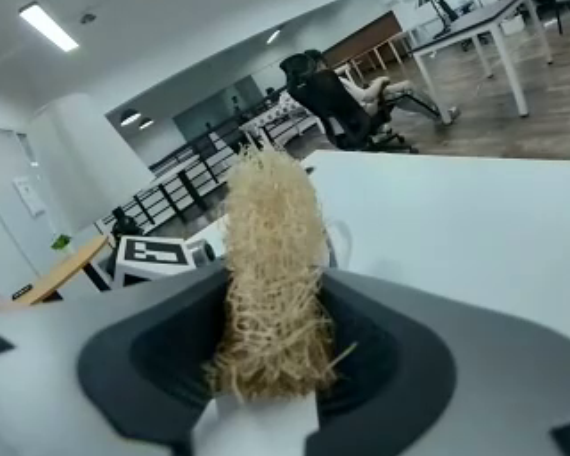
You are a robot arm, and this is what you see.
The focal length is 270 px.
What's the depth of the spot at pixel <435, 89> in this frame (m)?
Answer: about 1.941m
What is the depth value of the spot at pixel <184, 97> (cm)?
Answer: about 461.1cm
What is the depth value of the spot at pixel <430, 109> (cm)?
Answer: about 203.3cm
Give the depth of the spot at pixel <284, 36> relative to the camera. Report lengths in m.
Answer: about 4.573m
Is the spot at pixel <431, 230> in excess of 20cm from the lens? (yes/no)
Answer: yes
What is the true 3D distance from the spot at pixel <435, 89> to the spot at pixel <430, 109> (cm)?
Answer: about 18.0cm
